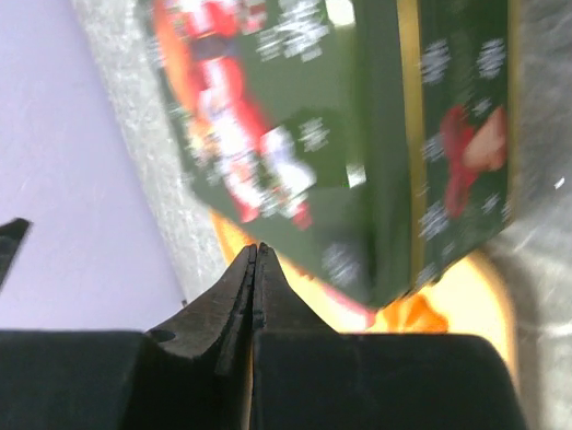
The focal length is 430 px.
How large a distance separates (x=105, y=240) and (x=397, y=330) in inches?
25.82

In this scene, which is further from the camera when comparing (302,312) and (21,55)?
(21,55)

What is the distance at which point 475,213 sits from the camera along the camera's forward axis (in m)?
0.149

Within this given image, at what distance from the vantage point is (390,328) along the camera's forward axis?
24.1 cm

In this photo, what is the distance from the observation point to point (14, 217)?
0.673 metres

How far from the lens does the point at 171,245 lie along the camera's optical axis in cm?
75.9

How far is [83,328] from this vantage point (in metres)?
0.790

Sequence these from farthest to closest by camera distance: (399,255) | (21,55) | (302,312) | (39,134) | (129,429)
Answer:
(39,134)
(21,55)
(399,255)
(302,312)
(129,429)

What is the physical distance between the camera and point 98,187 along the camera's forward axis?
0.732 metres

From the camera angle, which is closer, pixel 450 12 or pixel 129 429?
pixel 129 429

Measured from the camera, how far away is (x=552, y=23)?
12.4 centimetres

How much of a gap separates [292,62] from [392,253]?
6.3 centimetres

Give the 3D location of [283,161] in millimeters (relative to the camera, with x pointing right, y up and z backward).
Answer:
(-1, 19, -149)

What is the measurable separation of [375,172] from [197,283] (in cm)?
63.2

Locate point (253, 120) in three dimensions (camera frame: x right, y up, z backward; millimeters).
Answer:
(-12, 34, -156)

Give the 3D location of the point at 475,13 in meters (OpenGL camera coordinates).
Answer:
(0.053, 0.056, -0.119)

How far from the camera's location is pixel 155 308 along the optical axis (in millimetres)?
861

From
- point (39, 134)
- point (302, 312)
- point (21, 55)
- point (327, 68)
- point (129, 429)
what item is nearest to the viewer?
point (129, 429)

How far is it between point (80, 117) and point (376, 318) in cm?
61.2

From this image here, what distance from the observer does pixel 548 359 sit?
0.587 feet

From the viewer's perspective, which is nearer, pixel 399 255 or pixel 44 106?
pixel 399 255

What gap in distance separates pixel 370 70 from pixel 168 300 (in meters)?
0.836

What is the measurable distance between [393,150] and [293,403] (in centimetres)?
9.3
